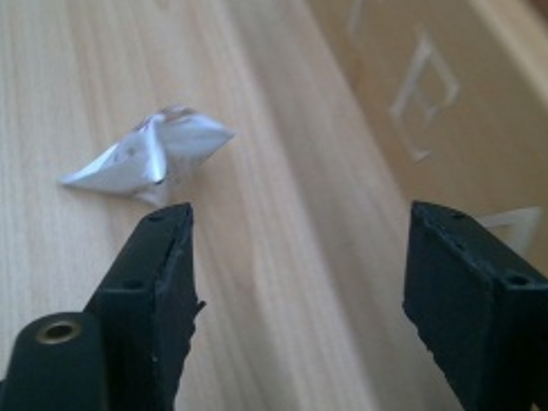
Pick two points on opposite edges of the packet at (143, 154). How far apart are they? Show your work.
Real span ~ 2.3 cm
Edges: (128, 133), (170, 191)
Span in the image = sqrt((170 - 128)**2 + (191 - 133)**2) = 72 px
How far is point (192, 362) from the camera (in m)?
0.145
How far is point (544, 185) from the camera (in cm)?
11.1
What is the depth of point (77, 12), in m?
0.219
